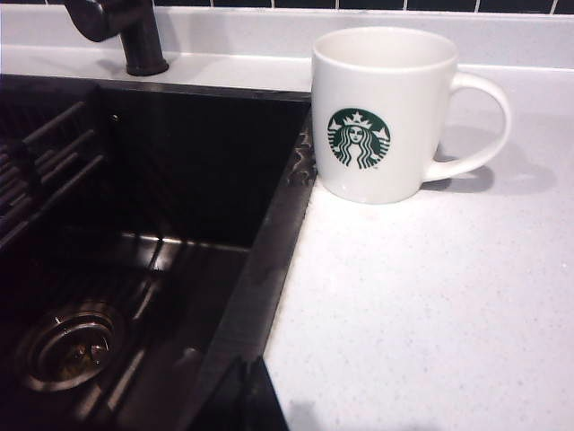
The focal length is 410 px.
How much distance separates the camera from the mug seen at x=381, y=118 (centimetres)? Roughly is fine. Around 23 cm.
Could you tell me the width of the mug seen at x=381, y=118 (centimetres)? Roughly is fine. Around 11 cm.
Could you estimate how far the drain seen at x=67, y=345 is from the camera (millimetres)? Around 451 mm.
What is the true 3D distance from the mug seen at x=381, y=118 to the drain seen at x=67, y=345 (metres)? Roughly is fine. Around 0.42 m.
